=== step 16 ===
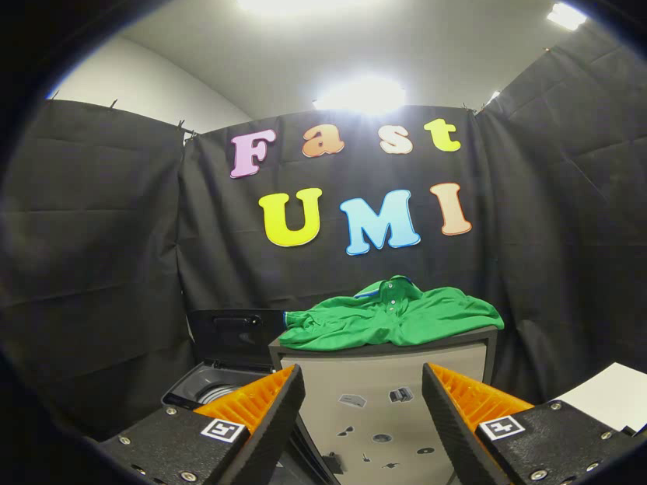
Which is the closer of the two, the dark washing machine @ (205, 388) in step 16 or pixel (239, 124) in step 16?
dark washing machine @ (205, 388) in step 16
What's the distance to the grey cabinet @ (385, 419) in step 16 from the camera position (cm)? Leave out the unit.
36
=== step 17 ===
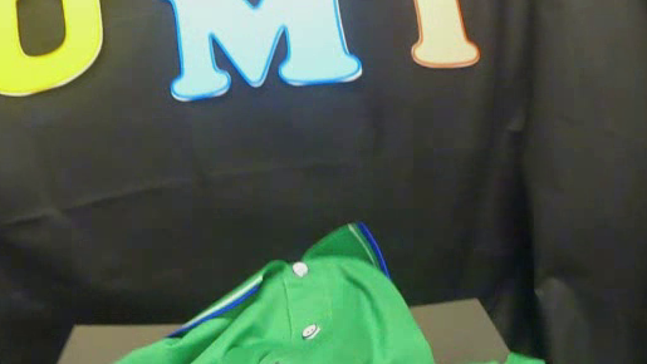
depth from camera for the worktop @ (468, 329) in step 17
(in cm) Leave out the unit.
32
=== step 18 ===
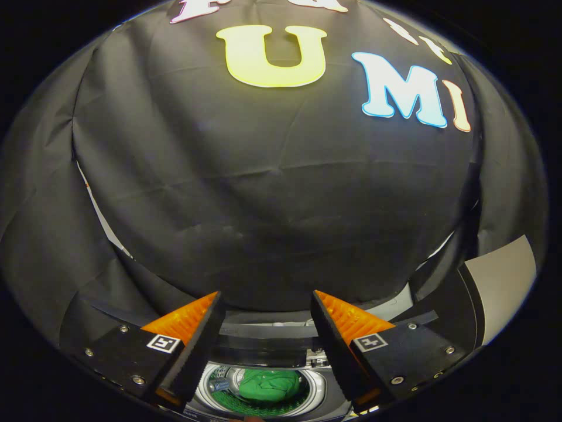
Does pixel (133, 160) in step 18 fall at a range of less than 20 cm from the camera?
no
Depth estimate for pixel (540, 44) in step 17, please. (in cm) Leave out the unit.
79
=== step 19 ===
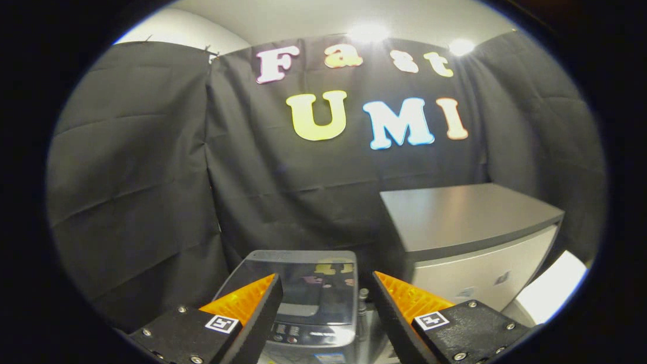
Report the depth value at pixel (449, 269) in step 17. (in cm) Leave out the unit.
99
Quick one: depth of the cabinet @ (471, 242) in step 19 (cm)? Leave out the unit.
20
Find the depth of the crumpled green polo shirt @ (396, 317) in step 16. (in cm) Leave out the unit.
44
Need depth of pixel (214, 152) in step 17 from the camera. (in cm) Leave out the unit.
78
